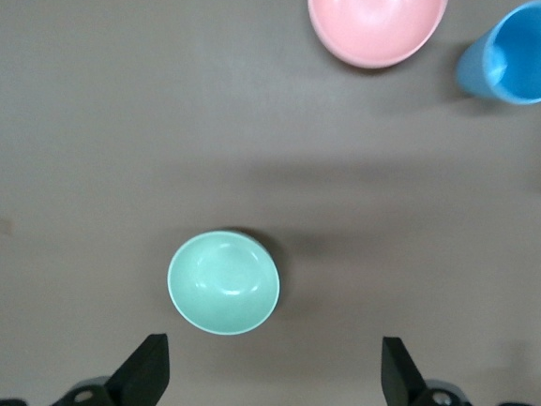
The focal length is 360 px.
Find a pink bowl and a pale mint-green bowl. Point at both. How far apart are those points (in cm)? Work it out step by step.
Pink bowl: at (371, 25), depth ≈ 39.2 cm
Pale mint-green bowl: at (221, 277), depth ≈ 47.8 cm
Difference across the image ≈ 34.1 cm
Depth difference = 47.8 − 39.2 = 8.6 cm
Total distance = √(difference across the image² + depth difference²) = √(34.1² + 8.6²) = 35.2 cm
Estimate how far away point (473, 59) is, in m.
0.35
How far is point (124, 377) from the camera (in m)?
0.12
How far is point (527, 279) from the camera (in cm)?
47.8
